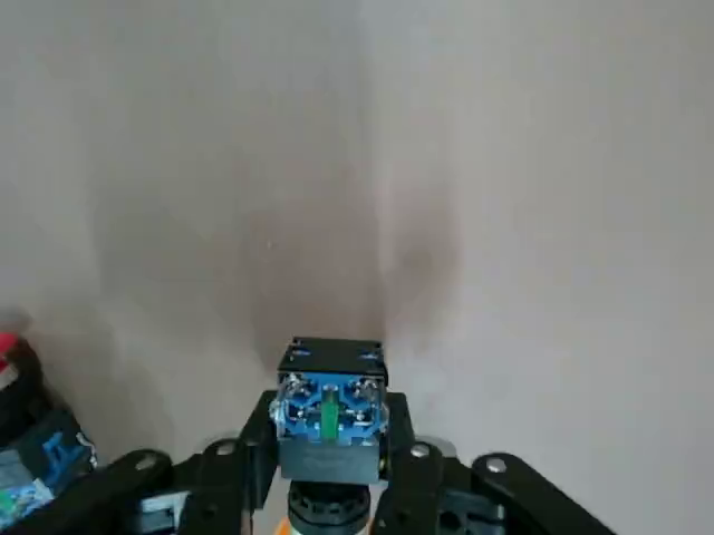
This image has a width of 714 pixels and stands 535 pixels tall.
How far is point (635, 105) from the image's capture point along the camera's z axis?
160 millimetres

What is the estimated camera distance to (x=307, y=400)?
12.4 cm

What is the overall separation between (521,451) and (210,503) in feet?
0.519

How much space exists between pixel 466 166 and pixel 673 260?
9.4cm

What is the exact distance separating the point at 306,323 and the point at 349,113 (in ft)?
0.278

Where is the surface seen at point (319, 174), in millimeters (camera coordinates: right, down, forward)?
(-15, -38, 165)

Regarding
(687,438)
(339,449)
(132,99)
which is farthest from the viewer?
(687,438)

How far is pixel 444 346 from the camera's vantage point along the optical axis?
0.599ft

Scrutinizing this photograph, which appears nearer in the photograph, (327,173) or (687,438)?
(327,173)

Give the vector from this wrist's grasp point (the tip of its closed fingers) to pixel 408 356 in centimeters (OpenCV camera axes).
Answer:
(2.9, -1.6, 2.7)

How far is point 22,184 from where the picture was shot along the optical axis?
165mm

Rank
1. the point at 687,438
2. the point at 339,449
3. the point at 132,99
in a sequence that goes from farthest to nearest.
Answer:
the point at 687,438, the point at 132,99, the point at 339,449

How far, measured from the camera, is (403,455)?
10.7 cm

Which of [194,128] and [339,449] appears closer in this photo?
[339,449]

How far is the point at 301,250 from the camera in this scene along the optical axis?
0.172 meters

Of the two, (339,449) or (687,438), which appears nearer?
(339,449)

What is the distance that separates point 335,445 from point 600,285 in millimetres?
127

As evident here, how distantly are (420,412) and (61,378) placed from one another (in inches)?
6.13

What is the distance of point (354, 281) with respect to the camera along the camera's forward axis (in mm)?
176

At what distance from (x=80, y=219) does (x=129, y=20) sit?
7.6 cm

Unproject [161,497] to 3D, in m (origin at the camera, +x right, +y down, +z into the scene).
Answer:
(-0.045, 0.051, 0.097)

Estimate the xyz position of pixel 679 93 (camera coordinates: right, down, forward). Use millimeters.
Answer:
(119, -67, 159)

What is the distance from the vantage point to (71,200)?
167mm

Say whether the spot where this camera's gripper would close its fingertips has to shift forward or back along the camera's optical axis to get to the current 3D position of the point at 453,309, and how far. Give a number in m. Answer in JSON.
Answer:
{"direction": "forward", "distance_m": 0.023}

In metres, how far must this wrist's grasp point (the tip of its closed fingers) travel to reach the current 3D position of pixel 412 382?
0.044

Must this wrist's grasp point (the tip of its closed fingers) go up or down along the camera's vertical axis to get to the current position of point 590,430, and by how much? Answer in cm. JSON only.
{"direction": "down", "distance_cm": 2.0}

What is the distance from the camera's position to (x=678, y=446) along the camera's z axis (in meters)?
0.196
